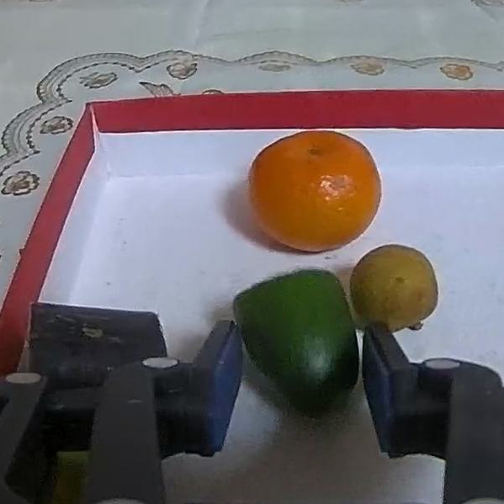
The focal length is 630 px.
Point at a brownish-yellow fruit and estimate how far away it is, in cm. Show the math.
Position in the image: (395, 288)
Endpoints: (387, 245), (399, 330)
Apparent size = √((399 - 387)² + (330 - 245)²) = 86 px
Actual size ≈ 2.6 cm
Distance = focal length · actual size / apparent size = 630 · 2.6 / 86 = 19.0 cm
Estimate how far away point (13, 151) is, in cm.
27.9
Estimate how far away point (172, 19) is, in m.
0.42
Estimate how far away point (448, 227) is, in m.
0.23
